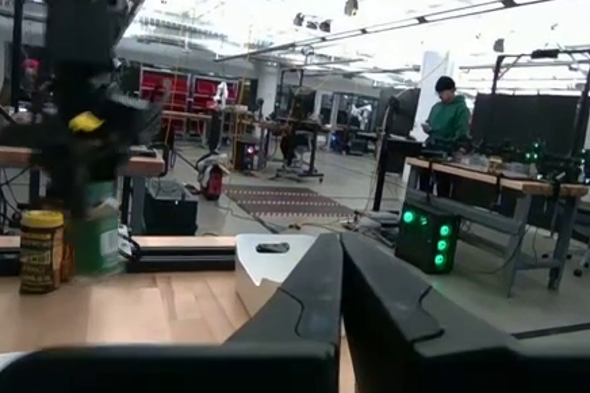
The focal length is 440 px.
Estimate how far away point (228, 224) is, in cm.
393.6
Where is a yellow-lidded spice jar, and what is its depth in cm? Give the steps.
Pixel: (42, 222)
Endpoints: (41, 210), (41, 293)
Span in pixels = 293 - 210 = 83 px
Real span ≈ 11.3 cm
Distance from the camera = focal length · real span / span in pixels = 440 · 11.3 / 83 = 59.9 cm
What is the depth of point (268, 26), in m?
5.740
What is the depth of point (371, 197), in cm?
517.2
